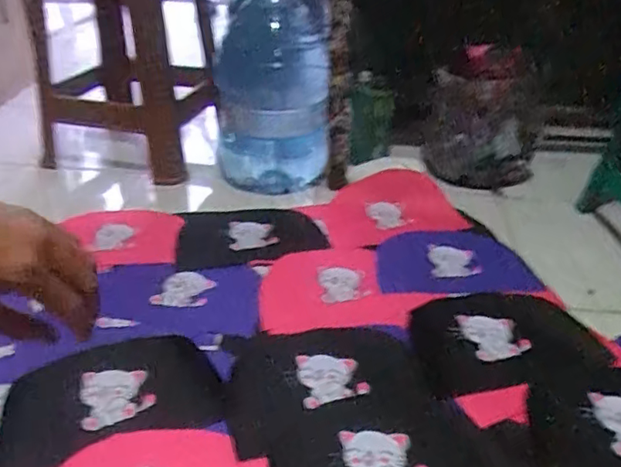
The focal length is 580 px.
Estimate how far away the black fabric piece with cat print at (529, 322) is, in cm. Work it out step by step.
Edge pixels: (414, 350), (594, 335)
Physical span ≈ 27.7 cm
Span in the image = √((594 − 414)² + (350 − 335)²) = 181 px
Depth = focal length × physical span / span in the image = 580 × 27.7 / 181 = 88.8 cm
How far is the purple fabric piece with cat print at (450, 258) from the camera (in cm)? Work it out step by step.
Edge pixels: (378, 282), (542, 282)
Physical span ≈ 29.9 cm
Span in the image = 542 − 378 = 164 px
Depth = focal length × physical span / span in the image = 580 × 29.9 / 164 = 105.7 cm
